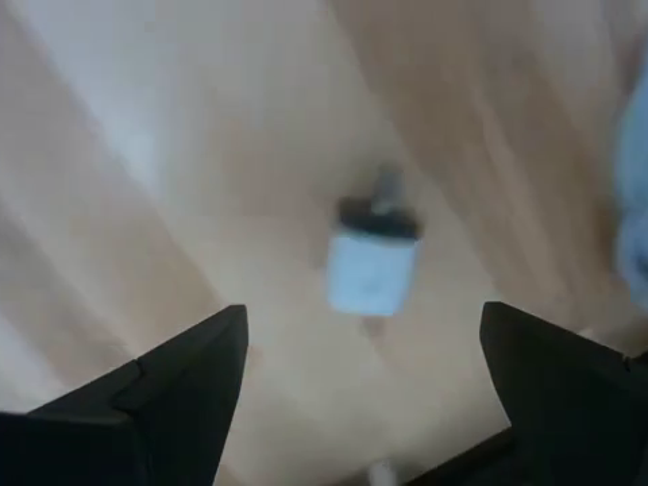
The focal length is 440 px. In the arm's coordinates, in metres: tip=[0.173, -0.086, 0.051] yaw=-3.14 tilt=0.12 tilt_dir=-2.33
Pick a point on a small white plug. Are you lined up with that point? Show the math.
Small white plug: at (370, 263)
Going straight down, the gripper lands at: (350, 271)
Error right in the image ~ 0.007 m
Error up in the image ~ 0.003 m
Image right, in the arm's axes = (cos(yaw), sin(yaw)) = (cos(-3.14), sin(-3.14)) = (-1.000, -0.002)
Image up, in the arm's axes = (-sin(yaw), cos(yaw)) = (0.002, -1.000)
Move = error right * image right + error up * image up = 0.007 * (-1.000, -0.002) + 0.003 * (0.002, -1.000) = (-0.007, -0.003) m
New position = tip + move = (0.173, -0.086) + (-0.007, -0.003) = (0.166, -0.089) m
Length of the move = sqrt((-0.007)**2 + (-0.003)**2) = 0.008 m
Lined up (within 0.02 m)? 0.008 < 0.02, so yes
